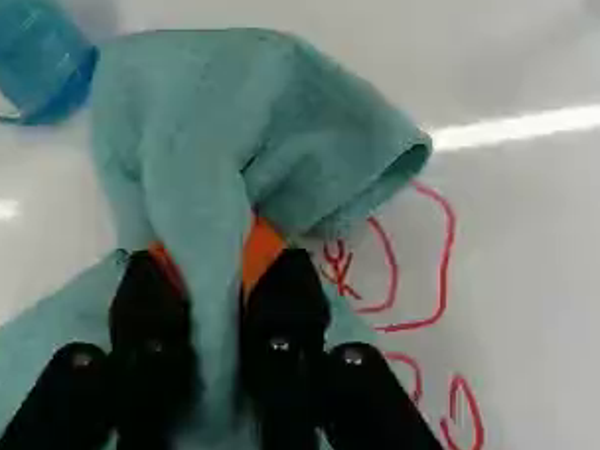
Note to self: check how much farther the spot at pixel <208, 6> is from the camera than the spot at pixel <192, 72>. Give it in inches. 4.2
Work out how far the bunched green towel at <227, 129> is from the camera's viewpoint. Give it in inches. 5.4
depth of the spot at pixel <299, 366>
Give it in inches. 5.0
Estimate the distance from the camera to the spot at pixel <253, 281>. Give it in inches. 5.2
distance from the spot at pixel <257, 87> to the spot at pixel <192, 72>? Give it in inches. 0.8
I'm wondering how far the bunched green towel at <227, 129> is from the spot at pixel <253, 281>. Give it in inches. 1.7
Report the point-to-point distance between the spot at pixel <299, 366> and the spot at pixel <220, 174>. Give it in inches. 2.1
